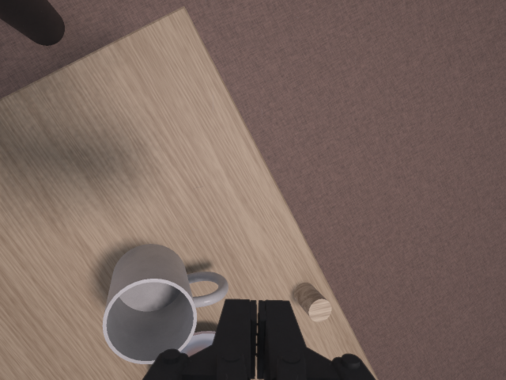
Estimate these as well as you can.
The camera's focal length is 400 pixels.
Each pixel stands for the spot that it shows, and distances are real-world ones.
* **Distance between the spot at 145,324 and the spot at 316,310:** 7 inches
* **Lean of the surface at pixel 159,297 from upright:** 90 degrees
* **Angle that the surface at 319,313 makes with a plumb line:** 90 degrees
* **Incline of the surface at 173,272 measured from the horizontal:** 90 degrees
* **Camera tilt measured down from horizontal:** 72 degrees
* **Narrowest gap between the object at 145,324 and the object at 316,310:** 4 inches
